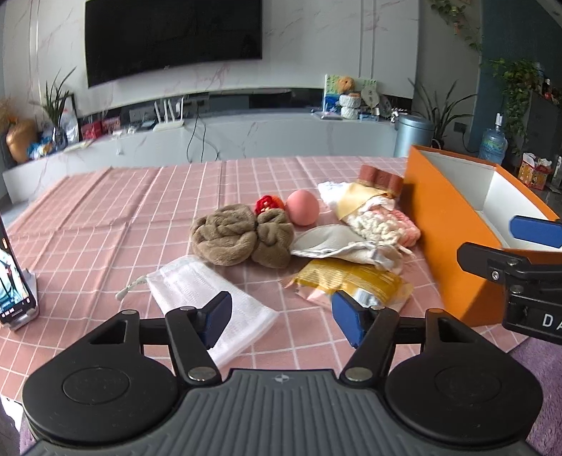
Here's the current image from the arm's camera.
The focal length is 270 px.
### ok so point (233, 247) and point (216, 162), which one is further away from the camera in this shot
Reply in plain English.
Of point (233, 247) and point (216, 162), the more remote from the camera is point (216, 162).

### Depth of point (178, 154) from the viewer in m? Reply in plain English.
Measured from the camera, point (178, 154) is 1.54 m away.

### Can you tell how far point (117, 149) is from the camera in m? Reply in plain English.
Along the camera's viewing axis, point (117, 149) is 1.43 m out.

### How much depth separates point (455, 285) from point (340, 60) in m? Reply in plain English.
Point (340, 60) is farther from the camera than point (455, 285) by 1.30 m.

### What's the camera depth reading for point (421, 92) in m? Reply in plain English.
The depth of point (421, 92) is 1.72 m.

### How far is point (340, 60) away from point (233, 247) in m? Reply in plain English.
As the crow flies, point (340, 60) to point (233, 247) is 1.80 m.

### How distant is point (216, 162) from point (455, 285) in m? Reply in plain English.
A straight line from point (455, 285) to point (216, 162) would be 0.57 m long.

